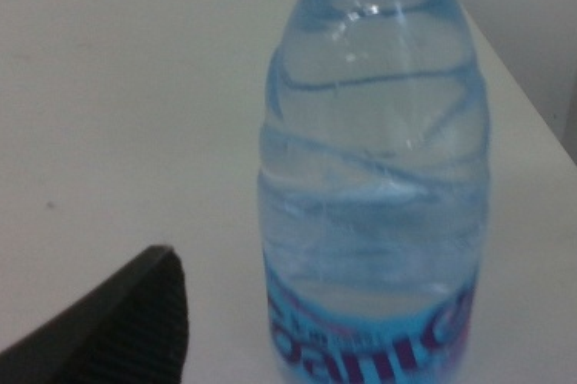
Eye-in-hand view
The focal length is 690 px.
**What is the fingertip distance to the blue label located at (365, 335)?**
7.4 cm

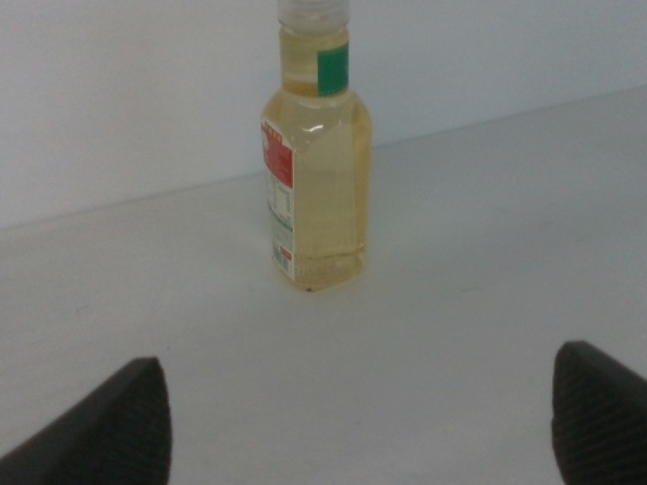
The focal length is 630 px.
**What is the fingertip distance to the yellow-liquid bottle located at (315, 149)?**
28.0 cm

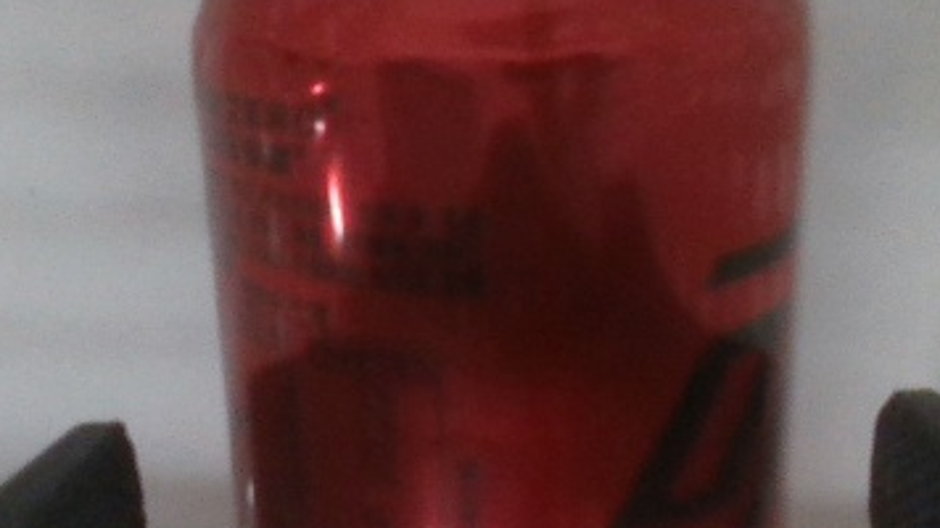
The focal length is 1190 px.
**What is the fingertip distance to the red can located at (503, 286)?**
2.4 cm

